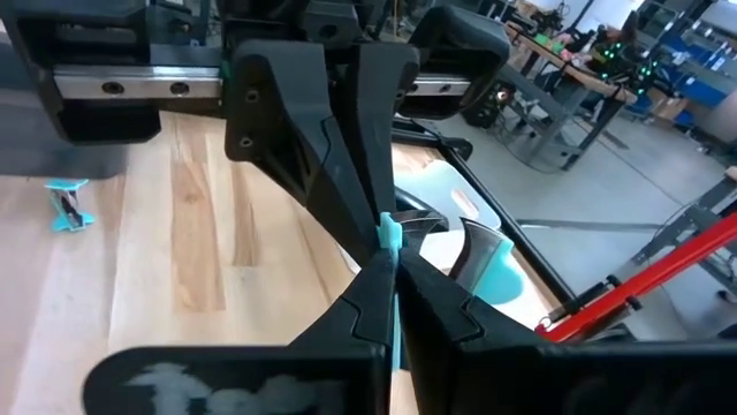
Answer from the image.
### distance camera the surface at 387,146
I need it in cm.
13.9 cm

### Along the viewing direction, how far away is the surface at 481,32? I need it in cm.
16.9 cm

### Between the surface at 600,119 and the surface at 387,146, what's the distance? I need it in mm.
3913 mm

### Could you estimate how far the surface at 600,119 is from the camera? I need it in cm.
335.3 cm

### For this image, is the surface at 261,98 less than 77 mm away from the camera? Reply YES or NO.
NO

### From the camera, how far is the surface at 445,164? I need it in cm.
53.8 cm

